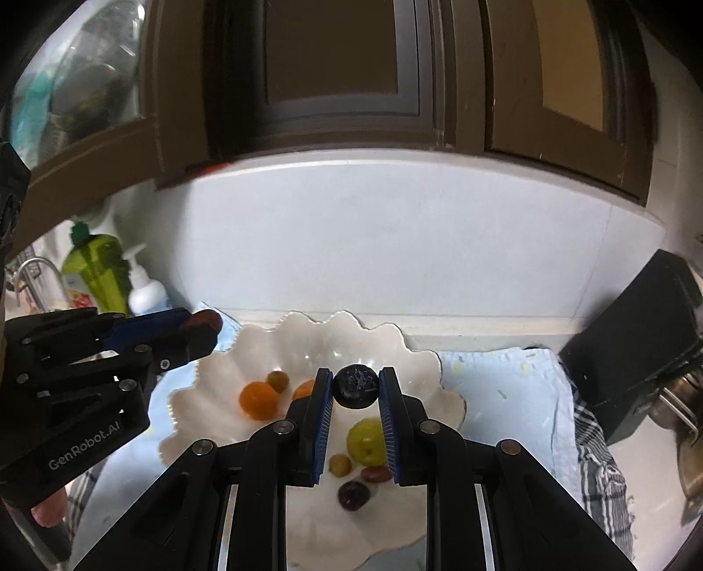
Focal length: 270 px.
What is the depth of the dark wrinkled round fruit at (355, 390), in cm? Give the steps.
Physical span ≈ 2.1 cm
Edges: (355, 363), (355, 409)
Span in the image = 409 − 363 = 46 px
Depth = focal length × physical span / span in the image = 270 × 2.1 / 46 = 12.3 cm
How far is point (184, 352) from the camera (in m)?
0.109
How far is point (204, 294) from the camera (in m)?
0.349
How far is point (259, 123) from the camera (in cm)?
33.7
